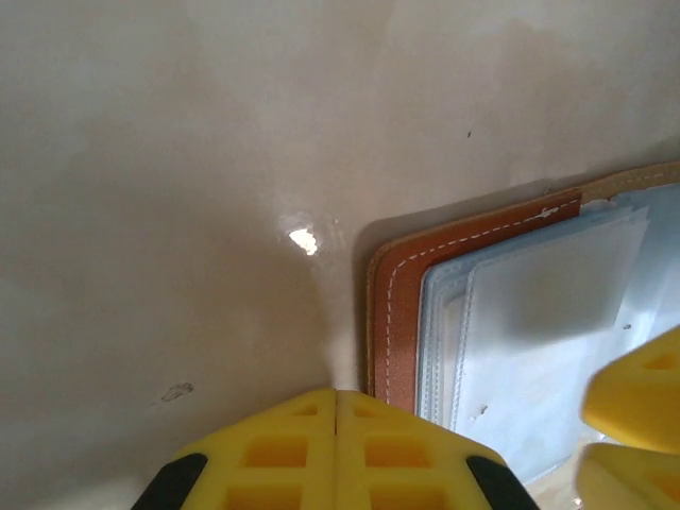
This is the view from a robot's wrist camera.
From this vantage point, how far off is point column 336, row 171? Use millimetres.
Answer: Around 70 millimetres.
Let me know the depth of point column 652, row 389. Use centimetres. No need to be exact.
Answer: Around 8 centimetres.
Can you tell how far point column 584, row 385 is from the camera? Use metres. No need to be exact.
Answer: Around 0.13 metres.
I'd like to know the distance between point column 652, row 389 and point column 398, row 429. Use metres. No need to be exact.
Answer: Around 0.05 metres.
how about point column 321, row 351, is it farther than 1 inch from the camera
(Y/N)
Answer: Y.
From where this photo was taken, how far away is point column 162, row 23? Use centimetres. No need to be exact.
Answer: Around 5 centimetres.
